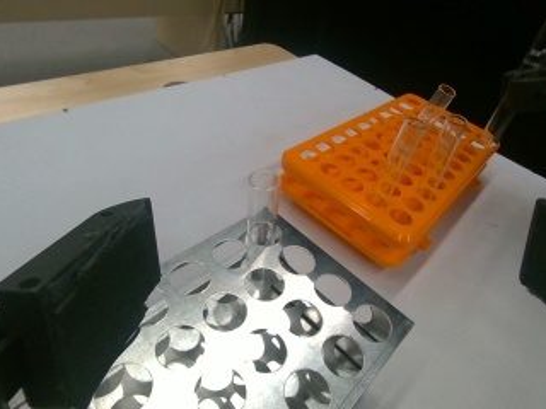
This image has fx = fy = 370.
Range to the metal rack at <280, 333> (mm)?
156mm.
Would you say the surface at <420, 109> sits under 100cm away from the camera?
Yes.
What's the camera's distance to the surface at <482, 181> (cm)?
41.2cm.
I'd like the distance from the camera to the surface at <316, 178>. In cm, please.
28.4cm.
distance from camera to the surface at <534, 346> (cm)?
25.7cm.
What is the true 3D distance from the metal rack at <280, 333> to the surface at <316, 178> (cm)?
15.2cm.
